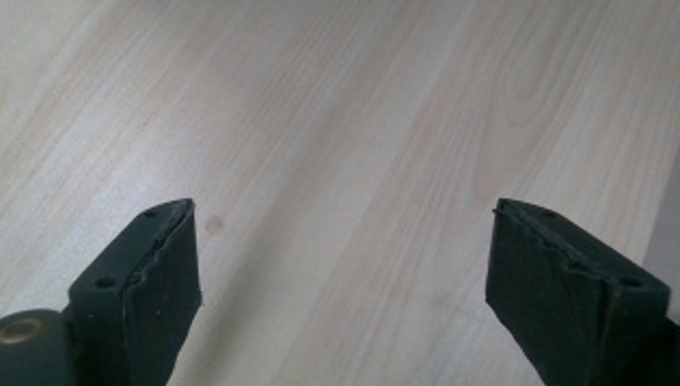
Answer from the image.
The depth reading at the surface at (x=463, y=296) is 0.173 m.
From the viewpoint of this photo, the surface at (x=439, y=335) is 0.167 m away.
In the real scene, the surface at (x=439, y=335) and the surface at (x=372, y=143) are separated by 0.074 m, point to point.
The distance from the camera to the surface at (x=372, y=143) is 0.180 m.
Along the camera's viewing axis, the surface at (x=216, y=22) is 0.176 m out.
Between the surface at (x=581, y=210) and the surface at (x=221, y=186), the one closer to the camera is the surface at (x=221, y=186).
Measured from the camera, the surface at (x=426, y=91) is 0.193 m away.
